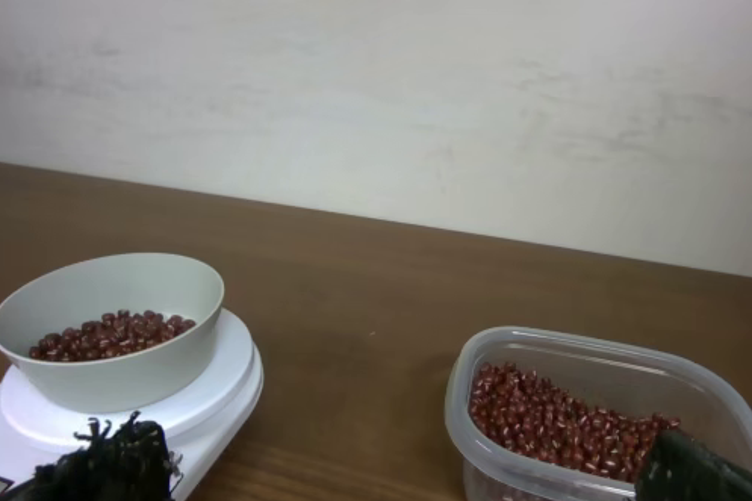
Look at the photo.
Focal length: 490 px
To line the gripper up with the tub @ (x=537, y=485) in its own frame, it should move 5.6 cm right and 10.7 cm down.
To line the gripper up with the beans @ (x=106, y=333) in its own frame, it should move 19.7 cm left and 9.5 cm down.
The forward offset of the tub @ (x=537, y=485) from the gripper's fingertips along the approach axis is 8.9 cm.
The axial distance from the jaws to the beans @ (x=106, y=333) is 19.5 cm.
